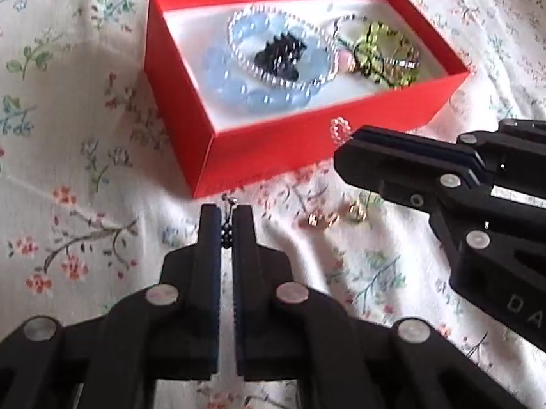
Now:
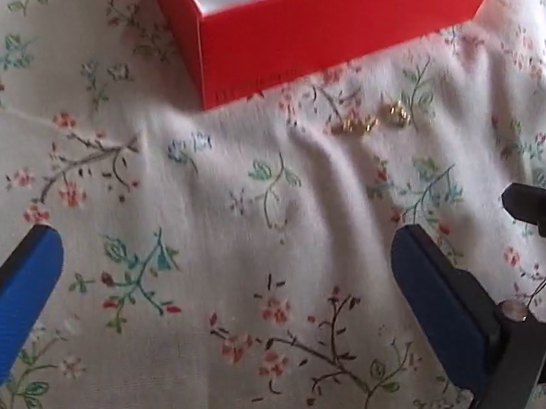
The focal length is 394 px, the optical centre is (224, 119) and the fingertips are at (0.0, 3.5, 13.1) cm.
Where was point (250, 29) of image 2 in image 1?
[247, 142]
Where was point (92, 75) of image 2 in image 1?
[92, 155]
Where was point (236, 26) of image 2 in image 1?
[237, 140]
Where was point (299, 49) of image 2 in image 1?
[281, 155]
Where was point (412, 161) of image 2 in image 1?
[365, 252]
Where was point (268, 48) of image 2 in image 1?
[258, 155]
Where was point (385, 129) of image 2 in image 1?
[344, 224]
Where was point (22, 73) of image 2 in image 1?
[22, 141]
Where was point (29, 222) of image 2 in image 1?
[31, 288]
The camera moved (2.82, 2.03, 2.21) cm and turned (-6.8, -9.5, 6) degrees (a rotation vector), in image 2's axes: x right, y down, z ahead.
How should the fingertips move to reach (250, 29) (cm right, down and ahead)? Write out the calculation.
Match in image 1: (247, 142)
Lens distortion: small
Corrected for the turn = (247, 142) rotated by (6.8, 9.5, -6) degrees = (314, 89)
Disparity in x = 314 − 250 = 64 px
Pixels from centre = 314 − 224 = 90 px
Depth = (focal length × move right − pixels from centre × move ahead) / disparity = (394 × 2.82 − 90 × 2.21) / 64 = (1111.08 − 198.9) / 64 = 912.18 / 64 = 14.3 cm
Right of the camera = (x − centre x) × depth / focal length = (250 − 224) × 14.3 / 394 = 0.9 cm
Down from the camera = (y − centre y) × depth / focal length = (29 − 119) × 14.3 / 394 = -3.3 cm
Offset = (right, down, depth) − fingertips = (0.9, -3.3, 14.3) − (0.0, 3.5, 13.1) = (0.9, -6.8, 1.2) cm
Between the fingers? no
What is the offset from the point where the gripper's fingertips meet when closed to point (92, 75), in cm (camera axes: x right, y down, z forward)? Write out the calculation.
Match in image 1: (92, 155)
Lens distortion: small
Corrected for the turn = (92, 155) rotated by (6.8, 9.5, -6) degrees = (164, 117)
Disparity in x = 164 − 92 = 72 px
Pixels from centre = 164 − 224 = -60 px
Depth = (focal length × move right − pixels from centre × move ahead) / disparity = (394 × 2.82 − (-60) × 2.21) / 72 = (1111.08 − (-132.6)) / 72 = 1243.68 / 72 = 17.3 cm
Right of the camera ≈ -6.0 cm
Down from the camera ≈ -2.0 cm
Offset = (right, down, depth) − fingertips = (-6.0, -2.0, 17.3) − (0.0, 3.5, 13.1) = (-6.0, -5.5, 4.2) cm
Between the fingers? no
